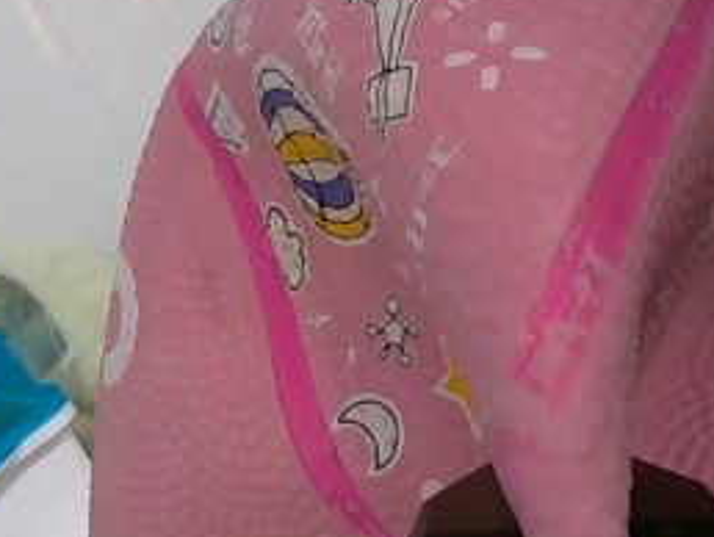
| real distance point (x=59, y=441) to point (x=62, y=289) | 73 mm |
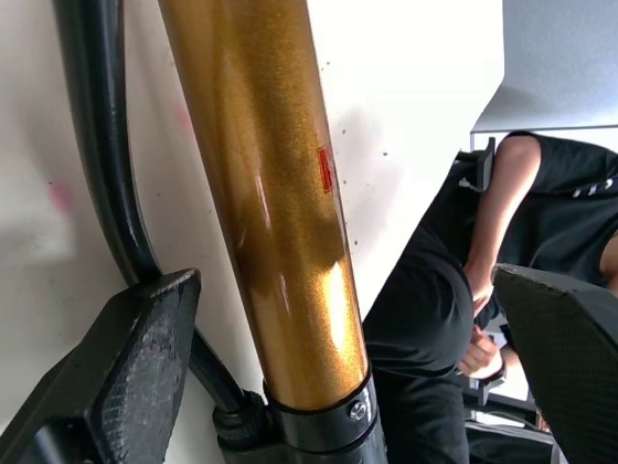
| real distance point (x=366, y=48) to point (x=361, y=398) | 147 mm |
